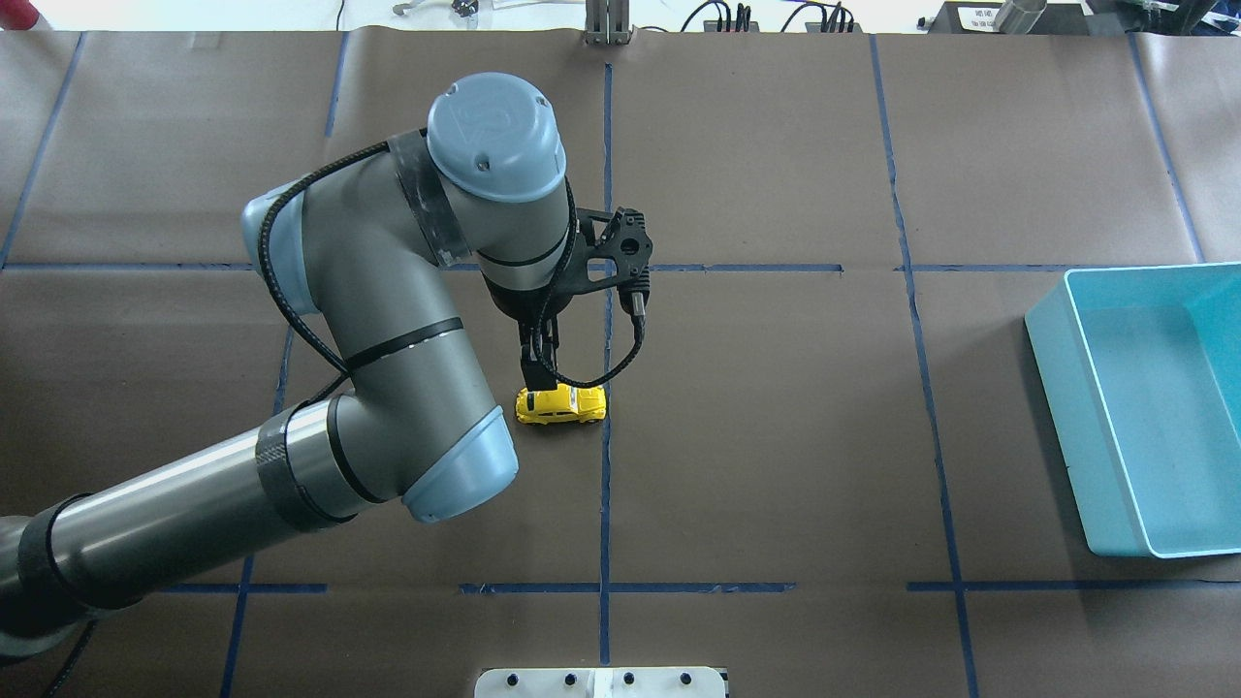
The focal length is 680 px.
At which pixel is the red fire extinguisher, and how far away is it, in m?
(15, 15), 1.141 m
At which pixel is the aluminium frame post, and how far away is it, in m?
(606, 22), 0.992 m
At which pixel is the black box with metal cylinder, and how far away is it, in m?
(977, 16), 1.102 m
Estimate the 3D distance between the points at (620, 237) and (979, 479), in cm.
55.2
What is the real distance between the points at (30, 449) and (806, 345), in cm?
94.2
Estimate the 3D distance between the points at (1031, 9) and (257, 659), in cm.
140.0
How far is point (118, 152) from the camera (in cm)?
95.2
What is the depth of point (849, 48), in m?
1.03
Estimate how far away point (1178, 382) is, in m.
0.84
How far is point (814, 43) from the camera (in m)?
1.03
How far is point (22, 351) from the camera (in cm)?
84.9
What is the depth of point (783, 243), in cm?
91.1
